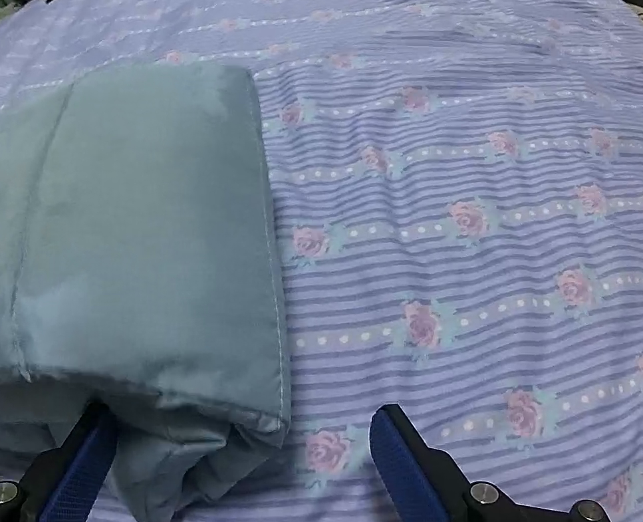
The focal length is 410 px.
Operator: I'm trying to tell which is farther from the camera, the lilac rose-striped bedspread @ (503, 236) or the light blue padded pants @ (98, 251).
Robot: the lilac rose-striped bedspread
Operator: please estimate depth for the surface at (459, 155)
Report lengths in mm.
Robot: about 227 mm
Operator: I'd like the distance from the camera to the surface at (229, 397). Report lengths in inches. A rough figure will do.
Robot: about 4 in
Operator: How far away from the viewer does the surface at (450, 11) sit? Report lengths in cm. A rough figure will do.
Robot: about 33 cm
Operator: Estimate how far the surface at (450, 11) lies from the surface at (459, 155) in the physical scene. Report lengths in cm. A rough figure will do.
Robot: about 21 cm
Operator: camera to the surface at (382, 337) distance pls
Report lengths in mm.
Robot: about 172 mm
